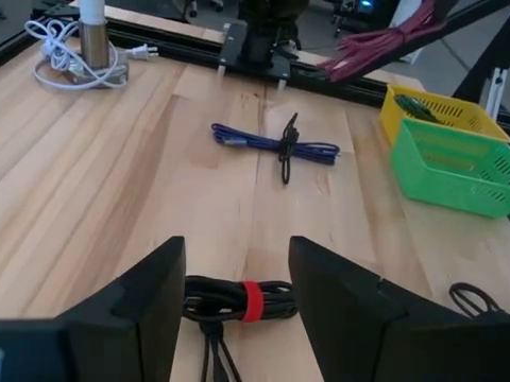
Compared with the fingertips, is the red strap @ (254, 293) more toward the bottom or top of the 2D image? bottom
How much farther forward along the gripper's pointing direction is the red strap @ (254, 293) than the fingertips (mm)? 122 mm
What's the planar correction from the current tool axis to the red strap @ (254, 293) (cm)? 2.4 cm to the right / 10.4 cm down
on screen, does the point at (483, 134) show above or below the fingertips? above
